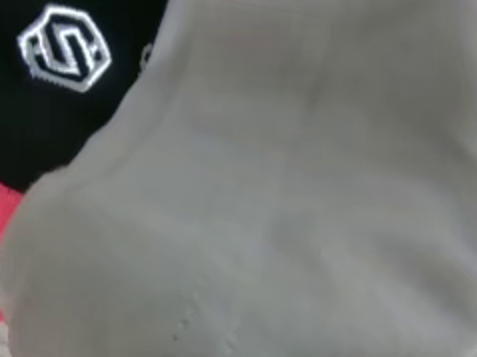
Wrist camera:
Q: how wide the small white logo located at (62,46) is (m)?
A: 0.016 m
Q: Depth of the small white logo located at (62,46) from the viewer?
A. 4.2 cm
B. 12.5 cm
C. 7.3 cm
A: B
